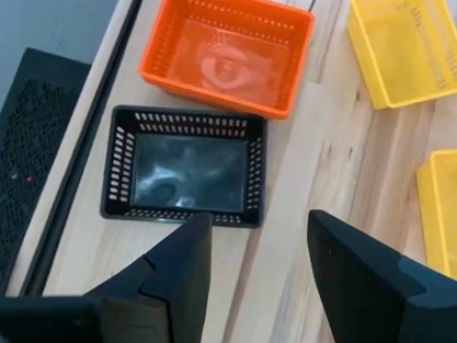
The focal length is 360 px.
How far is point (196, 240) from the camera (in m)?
0.08
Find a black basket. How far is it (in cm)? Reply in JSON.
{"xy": [185, 156], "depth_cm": 40.9}
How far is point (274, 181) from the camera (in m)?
0.45
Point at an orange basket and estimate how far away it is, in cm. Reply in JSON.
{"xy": [225, 57], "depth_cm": 42.4}
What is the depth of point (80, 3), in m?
1.41
